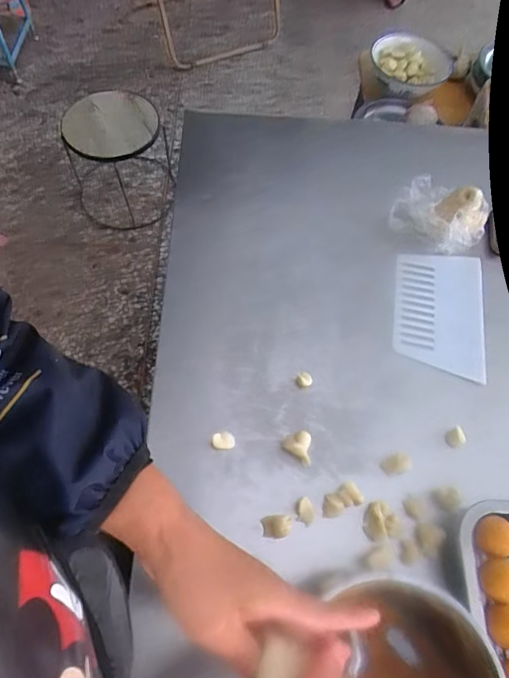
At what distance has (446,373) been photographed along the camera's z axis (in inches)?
22.99

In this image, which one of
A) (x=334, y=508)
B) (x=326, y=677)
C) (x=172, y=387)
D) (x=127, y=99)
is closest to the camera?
(x=326, y=677)

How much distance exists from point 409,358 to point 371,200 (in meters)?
0.292

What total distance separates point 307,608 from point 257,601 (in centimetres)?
3.2

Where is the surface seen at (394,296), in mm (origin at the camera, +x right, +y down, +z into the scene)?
(187, -57, 626)

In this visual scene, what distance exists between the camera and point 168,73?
254.4cm

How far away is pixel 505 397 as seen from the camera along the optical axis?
572 millimetres

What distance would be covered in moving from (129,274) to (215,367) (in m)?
1.151

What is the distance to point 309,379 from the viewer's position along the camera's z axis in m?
0.554

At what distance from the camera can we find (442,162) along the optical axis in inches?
32.37

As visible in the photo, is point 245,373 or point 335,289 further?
point 335,289

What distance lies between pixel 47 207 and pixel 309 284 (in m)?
1.455

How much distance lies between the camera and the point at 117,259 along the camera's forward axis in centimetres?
164.4

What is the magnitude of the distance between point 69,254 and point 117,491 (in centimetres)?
152.2

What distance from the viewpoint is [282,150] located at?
72.6 centimetres

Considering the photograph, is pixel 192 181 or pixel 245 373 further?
pixel 192 181

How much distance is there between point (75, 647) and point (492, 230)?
26.59 inches

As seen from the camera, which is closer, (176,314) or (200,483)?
(200,483)

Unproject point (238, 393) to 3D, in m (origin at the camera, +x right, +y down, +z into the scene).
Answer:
(-0.019, 0.063, 0.540)

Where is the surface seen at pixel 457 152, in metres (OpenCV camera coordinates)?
(0.357, -0.328, 0.824)

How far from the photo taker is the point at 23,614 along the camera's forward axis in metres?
0.213

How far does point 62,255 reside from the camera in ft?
5.311

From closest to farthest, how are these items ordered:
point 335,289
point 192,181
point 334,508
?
1. point 334,508
2. point 335,289
3. point 192,181
